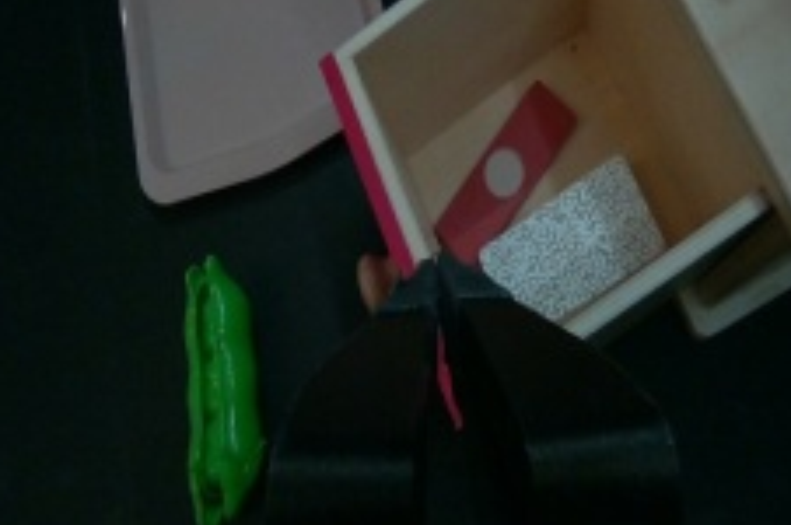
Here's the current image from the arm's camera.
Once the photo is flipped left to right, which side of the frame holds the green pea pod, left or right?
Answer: right
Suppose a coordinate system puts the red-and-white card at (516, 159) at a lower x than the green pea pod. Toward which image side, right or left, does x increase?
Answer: left
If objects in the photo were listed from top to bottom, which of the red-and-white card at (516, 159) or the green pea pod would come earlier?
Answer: the red-and-white card
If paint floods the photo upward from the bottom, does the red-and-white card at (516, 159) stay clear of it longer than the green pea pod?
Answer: yes
